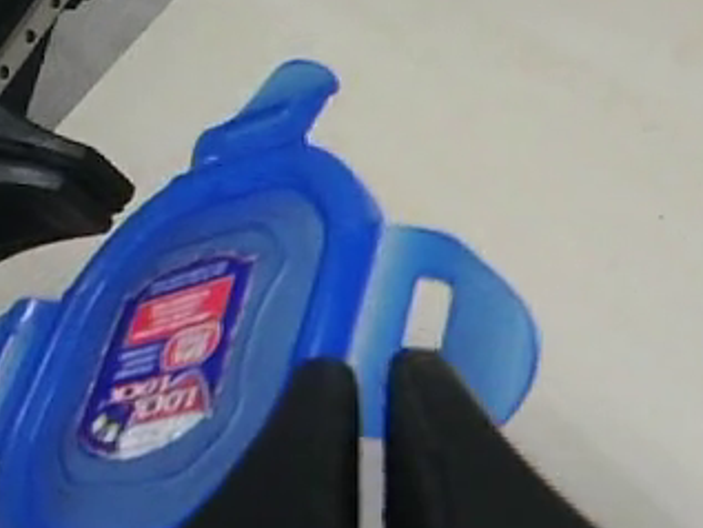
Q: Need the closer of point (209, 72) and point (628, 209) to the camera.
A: point (628, 209)
